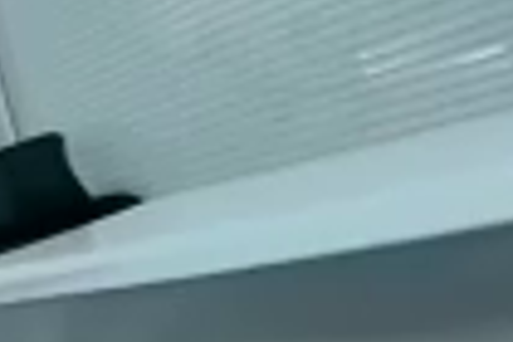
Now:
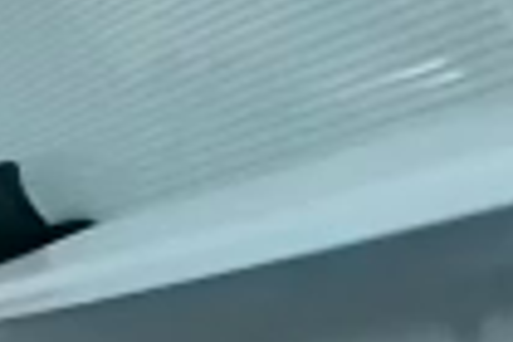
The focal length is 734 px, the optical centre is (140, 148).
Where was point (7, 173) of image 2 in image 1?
[52, 144]
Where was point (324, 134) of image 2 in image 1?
[375, 119]
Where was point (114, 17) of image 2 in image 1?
out of view
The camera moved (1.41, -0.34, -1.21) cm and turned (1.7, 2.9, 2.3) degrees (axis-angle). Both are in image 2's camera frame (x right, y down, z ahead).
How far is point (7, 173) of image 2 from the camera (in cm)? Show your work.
Match in image 1: (52, 144)
Lens distortion: small
With the camera's turn undone = (52, 144) rotated by (-1.7, -2.9, -2.3) degrees = (14, 170)
Shift in x = 14 - 7 = 7 px, too small to triangulate
Depth by eye ≈ 128.9 cm
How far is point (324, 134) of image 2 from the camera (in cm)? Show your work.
Match in image 1: (375, 119)
Lens distortion: too large to triangulate
Depth by eye ≈ 102.2 cm
